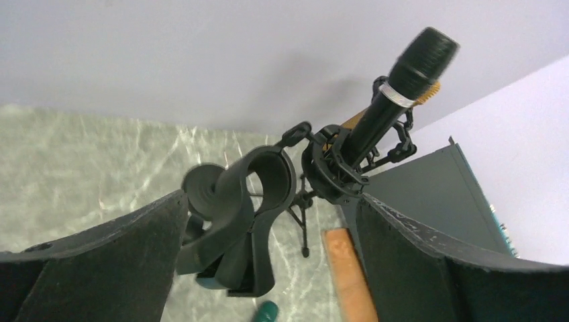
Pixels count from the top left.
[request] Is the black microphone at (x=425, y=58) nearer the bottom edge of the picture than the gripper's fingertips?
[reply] no
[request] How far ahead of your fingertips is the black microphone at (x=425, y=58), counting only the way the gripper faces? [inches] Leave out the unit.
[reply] 6.5
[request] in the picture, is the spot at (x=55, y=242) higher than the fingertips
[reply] no
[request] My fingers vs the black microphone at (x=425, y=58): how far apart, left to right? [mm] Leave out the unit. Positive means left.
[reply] -137
